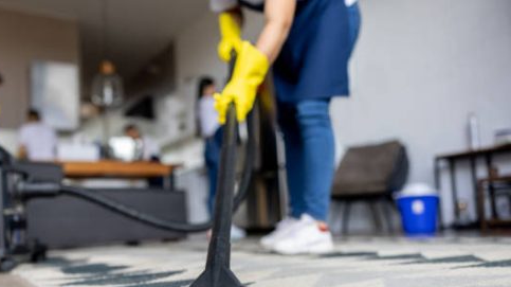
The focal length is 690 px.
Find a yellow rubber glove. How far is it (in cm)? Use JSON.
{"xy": [242, 83], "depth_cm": 187.5}
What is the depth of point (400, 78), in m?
5.450
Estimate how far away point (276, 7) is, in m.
2.134
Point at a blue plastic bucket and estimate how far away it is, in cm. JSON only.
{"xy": [419, 214], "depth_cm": 435.9}
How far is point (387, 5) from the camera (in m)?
5.607
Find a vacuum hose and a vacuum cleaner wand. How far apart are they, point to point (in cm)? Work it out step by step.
Vacuum hose: pixel (144, 216), depth ≈ 222.8 cm
Vacuum cleaner wand: pixel (220, 240), depth ≈ 167.0 cm
Gap in the image plane ≈ 24.6 cm
Depth gap = 222.8 − 167.0 = 55.8 cm
Straight-line distance = √(gap in the image plane² + depth gap²) = √(24.6² + 55.8²) = 61.0 cm
